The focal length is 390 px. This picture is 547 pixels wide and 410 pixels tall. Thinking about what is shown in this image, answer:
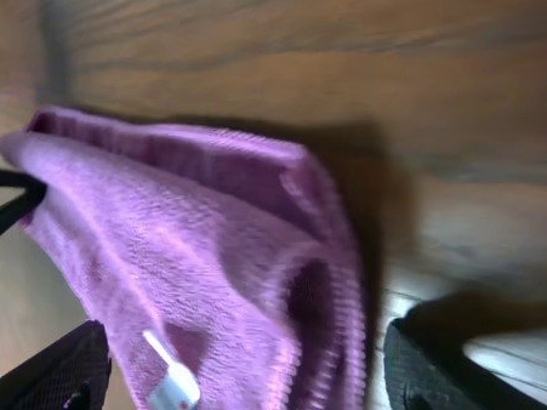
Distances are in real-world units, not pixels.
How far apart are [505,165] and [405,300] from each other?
0.037m

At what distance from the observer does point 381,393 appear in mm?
102

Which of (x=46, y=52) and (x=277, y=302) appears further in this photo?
(x=46, y=52)

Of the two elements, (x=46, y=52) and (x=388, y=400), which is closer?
(x=388, y=400)

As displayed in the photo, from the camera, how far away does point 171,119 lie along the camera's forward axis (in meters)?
0.155

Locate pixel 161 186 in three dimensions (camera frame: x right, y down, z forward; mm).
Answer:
(-38, -6, 131)

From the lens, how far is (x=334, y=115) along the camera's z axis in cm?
10.1

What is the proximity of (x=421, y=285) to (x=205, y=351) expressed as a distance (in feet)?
0.239

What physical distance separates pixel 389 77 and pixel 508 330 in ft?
0.188

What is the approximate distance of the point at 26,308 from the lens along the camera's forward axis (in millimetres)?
423

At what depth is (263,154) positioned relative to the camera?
115 millimetres

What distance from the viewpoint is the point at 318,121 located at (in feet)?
0.345

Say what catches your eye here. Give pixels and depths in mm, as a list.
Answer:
- white tag (176, 391): 139 mm

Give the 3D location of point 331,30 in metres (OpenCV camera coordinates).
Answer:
(0.014, -0.043, 0.098)

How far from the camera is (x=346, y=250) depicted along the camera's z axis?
100mm

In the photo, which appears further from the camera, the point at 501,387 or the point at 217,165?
the point at 217,165

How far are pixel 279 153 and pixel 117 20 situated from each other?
4.79 inches

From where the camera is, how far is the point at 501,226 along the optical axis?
0.257 ft
